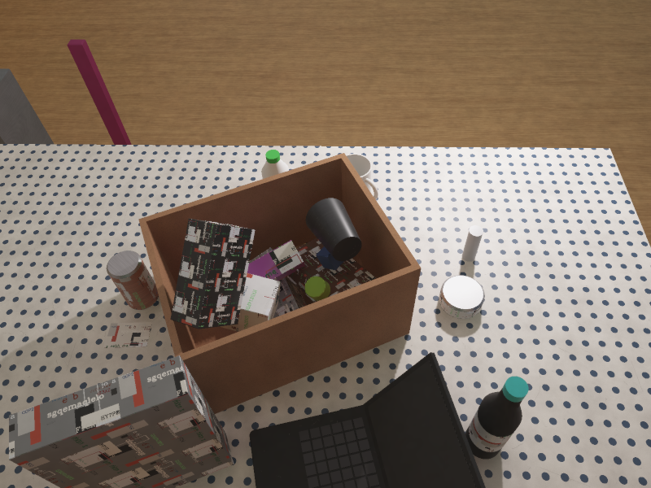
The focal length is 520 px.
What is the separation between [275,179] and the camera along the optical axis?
967 mm

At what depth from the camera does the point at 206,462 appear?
32.10 inches

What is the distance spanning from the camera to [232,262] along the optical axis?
806mm

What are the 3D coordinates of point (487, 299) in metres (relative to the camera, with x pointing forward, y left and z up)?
(1.044, -0.327, -0.112)

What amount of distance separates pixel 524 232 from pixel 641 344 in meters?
0.315

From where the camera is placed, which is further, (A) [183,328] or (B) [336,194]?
(B) [336,194]

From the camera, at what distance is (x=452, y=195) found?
1.220 m

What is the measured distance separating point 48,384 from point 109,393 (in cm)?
43.4

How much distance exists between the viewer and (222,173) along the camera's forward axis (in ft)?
4.257

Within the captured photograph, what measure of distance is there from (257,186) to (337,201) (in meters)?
0.154

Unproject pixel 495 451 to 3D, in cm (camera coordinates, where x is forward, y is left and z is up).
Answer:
(82.8, -27.1, -33.2)

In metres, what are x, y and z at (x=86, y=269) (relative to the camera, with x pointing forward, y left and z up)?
(1.131, 0.521, -0.056)

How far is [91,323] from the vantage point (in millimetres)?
1048

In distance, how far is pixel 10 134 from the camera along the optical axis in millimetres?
2078

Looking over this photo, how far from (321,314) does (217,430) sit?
0.782 feet

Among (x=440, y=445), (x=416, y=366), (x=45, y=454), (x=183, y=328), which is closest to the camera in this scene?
(x=45, y=454)

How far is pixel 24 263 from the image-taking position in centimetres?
114.8

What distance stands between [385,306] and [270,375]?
23.2 cm

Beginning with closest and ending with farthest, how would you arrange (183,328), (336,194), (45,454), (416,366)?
(45,454)
(416,366)
(183,328)
(336,194)

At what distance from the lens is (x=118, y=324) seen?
1042 mm

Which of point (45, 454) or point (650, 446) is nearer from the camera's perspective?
point (45, 454)

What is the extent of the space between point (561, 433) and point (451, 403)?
0.269 m
